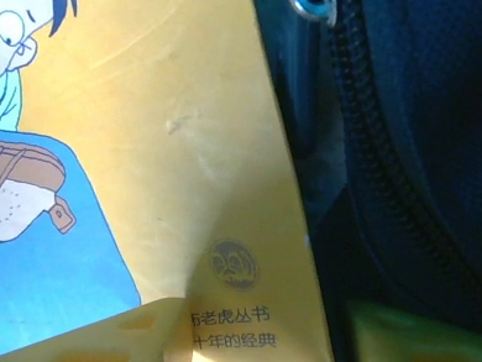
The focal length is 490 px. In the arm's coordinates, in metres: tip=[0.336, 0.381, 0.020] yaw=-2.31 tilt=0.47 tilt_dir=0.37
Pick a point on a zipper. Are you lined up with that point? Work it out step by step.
Zipper: at (354, 87)
Where the gripper would land: (263, 320)
Error right in the picture ≈ 0.018 m
Error up in the picture ≈ 0.047 m
Picture right, in the arm's axes = (cos(yaw), sin(yaw)) = (cos(-2.31), sin(-2.31)) = (-0.674, -0.739)
Picture up, in the arm's axes = (-sin(yaw), cos(yaw)) = (0.739, -0.674)
Move = error right * picture right + error up * picture up = 0.018 * (-0.674, -0.739) + 0.047 * (0.739, -0.674) = (0.023, -0.045) m
Target = tip + move = (0.336, 0.381) + (0.023, -0.045) = (0.359, 0.336) m
Length of the move = sqrt(0.023^2 + (-0.045)^2) = 0.051 m
Lined up (within 0.02 m)? 0.051 >= 0.02, so no
